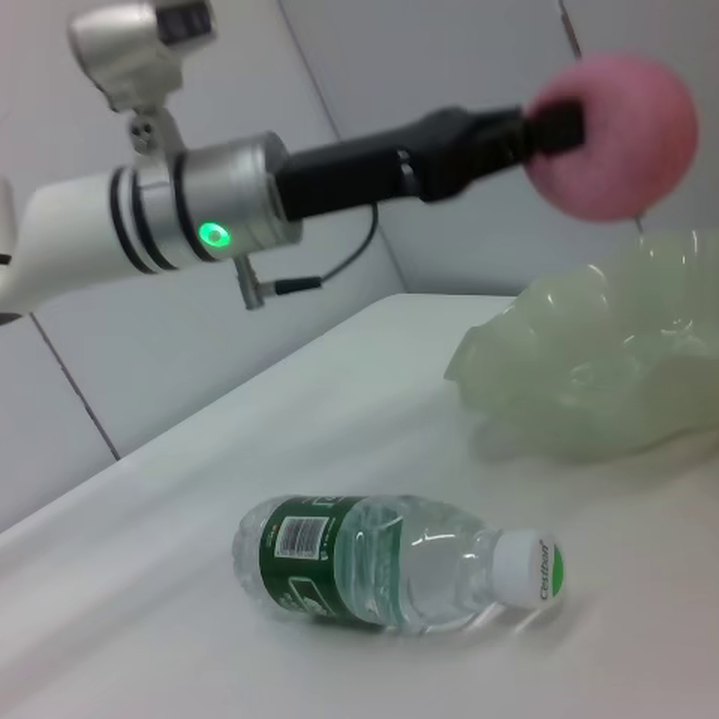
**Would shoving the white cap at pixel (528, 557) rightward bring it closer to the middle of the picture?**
no

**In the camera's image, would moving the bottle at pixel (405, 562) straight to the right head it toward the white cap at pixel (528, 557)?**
yes

